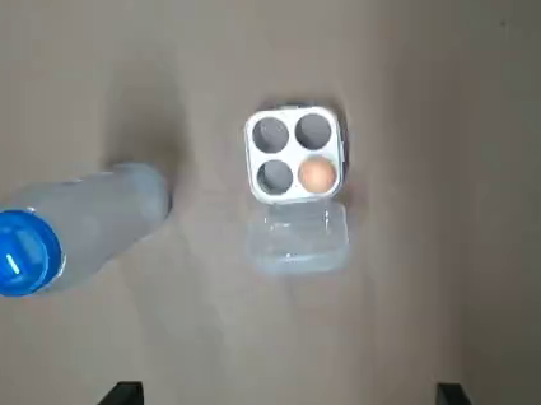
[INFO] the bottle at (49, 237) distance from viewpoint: 37.9 centimeters
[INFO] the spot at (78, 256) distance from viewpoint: 40.3 centimeters
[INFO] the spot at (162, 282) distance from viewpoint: 62.0 centimeters
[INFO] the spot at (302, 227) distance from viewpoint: 52.1 centimeters
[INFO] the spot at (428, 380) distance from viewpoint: 60.6 centimeters
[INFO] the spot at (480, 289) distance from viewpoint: 57.9 centimeters
